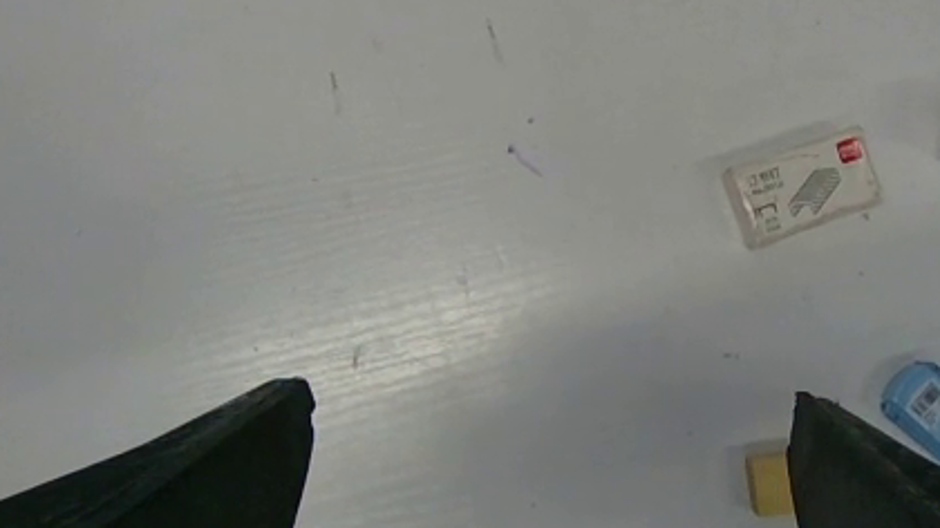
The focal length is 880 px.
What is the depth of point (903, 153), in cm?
34.6
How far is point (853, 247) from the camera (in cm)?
34.4
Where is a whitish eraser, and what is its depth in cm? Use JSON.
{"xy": [791, 191], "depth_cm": 32.8}
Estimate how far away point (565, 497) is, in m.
0.333
